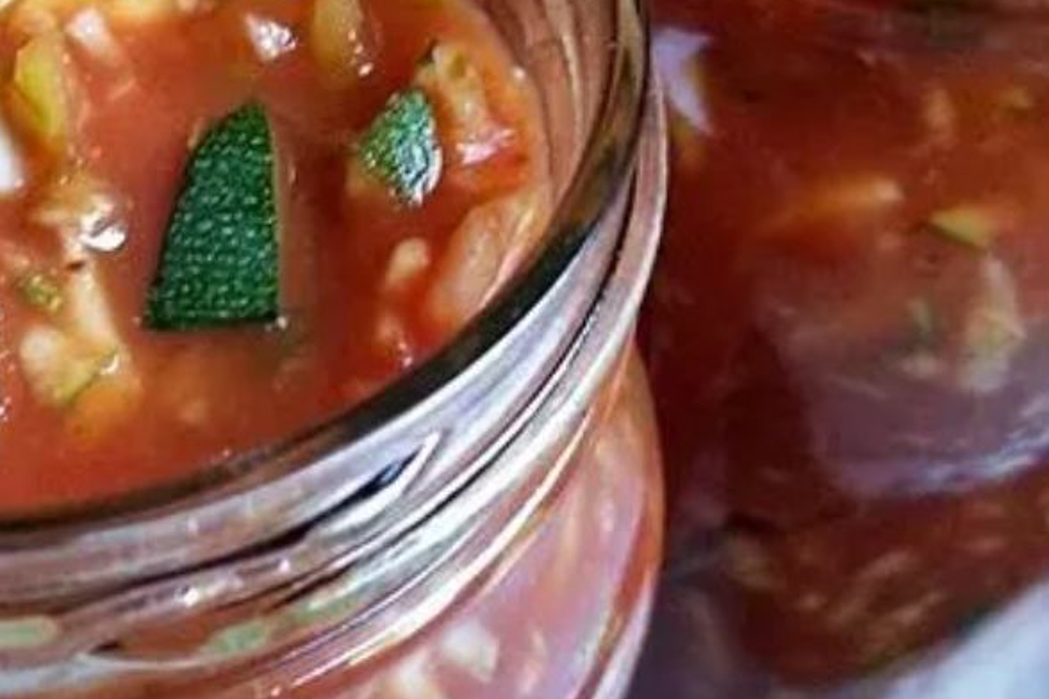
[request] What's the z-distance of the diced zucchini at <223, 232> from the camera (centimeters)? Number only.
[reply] 27.9
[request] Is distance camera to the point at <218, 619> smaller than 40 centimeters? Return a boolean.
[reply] True
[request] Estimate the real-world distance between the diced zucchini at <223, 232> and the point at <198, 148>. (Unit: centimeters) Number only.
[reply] 1.0
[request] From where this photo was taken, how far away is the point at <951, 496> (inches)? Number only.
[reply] 13.1
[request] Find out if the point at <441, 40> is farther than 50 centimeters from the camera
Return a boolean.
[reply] False
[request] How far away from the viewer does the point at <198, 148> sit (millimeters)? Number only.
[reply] 287
